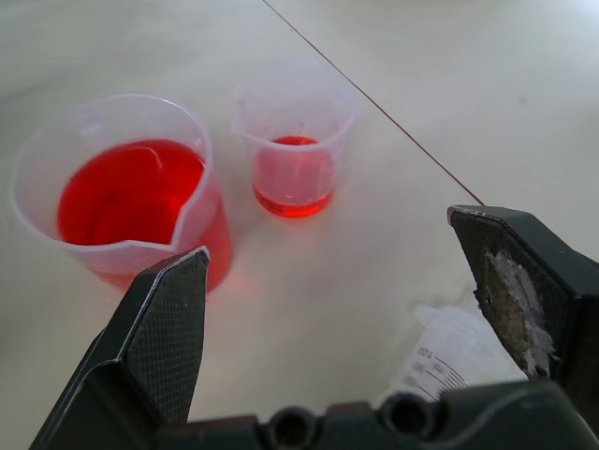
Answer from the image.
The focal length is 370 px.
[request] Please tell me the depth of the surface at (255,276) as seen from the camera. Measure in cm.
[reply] Approximately 23.9 cm.
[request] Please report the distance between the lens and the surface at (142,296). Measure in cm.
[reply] Approximately 7.0 cm.
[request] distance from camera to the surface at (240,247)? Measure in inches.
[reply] Approximately 9.8 in.
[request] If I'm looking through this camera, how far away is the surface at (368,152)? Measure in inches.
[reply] Approximately 11.7 in.
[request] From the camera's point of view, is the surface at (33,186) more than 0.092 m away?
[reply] Yes.
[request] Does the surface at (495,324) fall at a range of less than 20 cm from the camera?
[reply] Yes.
